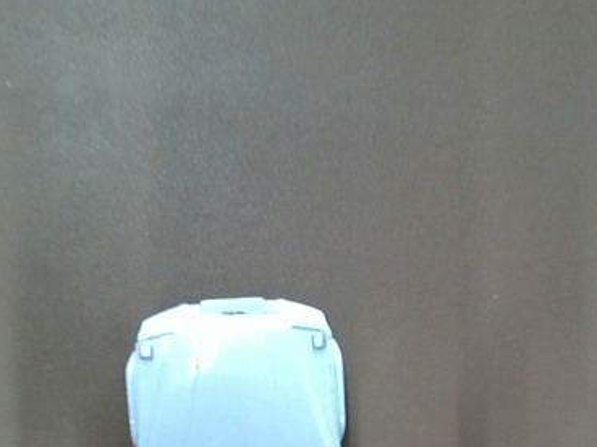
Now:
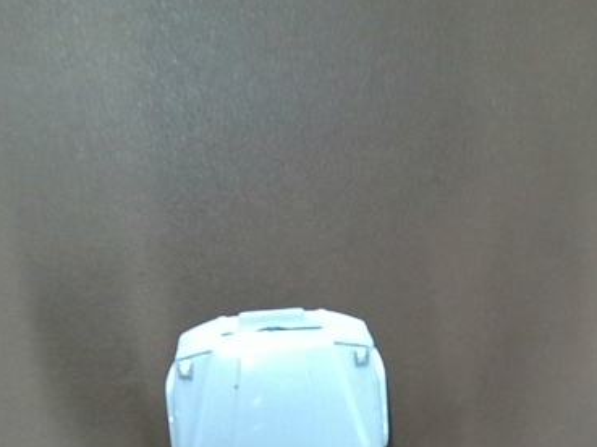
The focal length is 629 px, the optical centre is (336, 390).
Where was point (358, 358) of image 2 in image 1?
moved
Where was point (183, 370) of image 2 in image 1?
moved
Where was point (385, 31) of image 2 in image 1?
out of view
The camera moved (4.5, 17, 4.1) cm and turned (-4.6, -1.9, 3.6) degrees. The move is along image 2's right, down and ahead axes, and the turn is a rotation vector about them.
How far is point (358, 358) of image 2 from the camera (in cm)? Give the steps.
In image 1: it moved, so can't triangulate
Depth by eye: about 14.3 cm
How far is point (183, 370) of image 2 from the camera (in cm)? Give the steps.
In image 1: it moved, so can't triangulate
Depth by eye: about 14.0 cm
